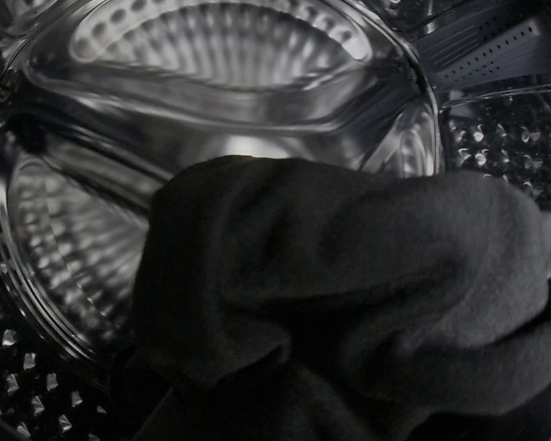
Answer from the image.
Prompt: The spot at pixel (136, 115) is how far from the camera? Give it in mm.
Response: About 101 millimetres from the camera.

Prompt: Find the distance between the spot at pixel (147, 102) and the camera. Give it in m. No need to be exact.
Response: Roughly 0.10 metres.

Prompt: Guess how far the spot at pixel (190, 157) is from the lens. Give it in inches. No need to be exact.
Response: Maybe 5 inches.

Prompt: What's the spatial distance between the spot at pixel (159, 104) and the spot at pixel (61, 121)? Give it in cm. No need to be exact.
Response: Around 8 centimetres, point to point.

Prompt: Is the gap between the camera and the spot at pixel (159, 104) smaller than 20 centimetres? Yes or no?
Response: yes

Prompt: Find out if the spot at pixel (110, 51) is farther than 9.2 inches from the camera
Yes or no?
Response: no

